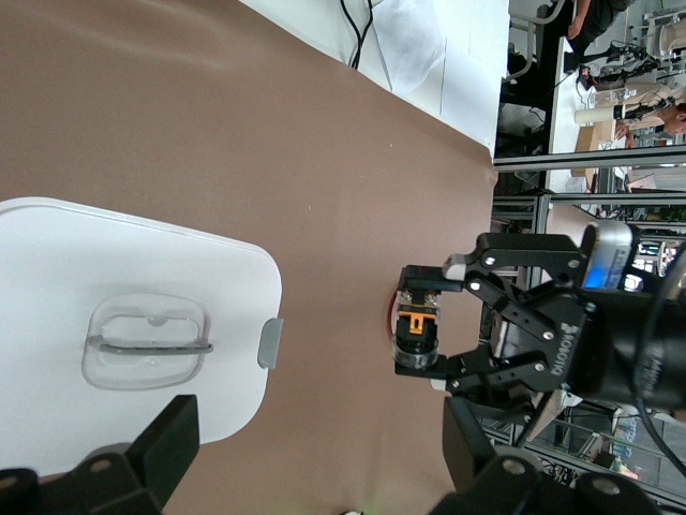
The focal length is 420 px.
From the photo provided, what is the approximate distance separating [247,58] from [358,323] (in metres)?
0.552

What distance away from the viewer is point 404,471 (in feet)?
3.669

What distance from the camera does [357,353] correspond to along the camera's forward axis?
0.912 metres

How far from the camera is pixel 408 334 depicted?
293 millimetres

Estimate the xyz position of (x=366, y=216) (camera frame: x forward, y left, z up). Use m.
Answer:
(0.891, -0.042, 0.098)

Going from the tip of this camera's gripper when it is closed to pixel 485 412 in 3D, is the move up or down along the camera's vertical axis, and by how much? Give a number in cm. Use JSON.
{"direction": "down", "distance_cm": 4.4}

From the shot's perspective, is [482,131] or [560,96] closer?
[482,131]

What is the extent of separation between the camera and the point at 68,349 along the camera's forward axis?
359mm

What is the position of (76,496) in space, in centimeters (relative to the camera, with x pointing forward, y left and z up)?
(9.6, 6.3, -5.4)

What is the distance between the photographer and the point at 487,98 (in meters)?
1.317

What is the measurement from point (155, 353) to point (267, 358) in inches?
5.74

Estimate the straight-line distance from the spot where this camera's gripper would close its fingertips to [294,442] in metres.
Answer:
0.693

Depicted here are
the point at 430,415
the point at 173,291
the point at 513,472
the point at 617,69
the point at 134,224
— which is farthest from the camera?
the point at 617,69

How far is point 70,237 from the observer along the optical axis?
0.353 m

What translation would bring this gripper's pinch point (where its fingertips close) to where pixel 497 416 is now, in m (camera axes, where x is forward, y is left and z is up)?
(0.128, -0.118, -0.047)

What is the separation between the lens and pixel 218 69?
60.4 centimetres

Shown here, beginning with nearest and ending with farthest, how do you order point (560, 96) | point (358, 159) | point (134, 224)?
point (134, 224) < point (358, 159) < point (560, 96)

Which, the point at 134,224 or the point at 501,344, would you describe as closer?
the point at 501,344

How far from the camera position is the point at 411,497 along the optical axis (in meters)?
1.157

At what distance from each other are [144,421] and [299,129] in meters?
0.519

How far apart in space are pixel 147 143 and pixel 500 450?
559 mm

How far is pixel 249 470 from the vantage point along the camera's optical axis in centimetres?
71.6

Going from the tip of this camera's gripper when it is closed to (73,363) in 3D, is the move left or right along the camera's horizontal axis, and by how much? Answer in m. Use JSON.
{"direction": "left", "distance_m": 0.230}

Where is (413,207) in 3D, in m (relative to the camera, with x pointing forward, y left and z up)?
(1.026, -0.165, 0.134)

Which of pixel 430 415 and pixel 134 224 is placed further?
pixel 430 415

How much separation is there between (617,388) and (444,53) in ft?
3.492

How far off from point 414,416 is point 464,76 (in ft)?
3.183
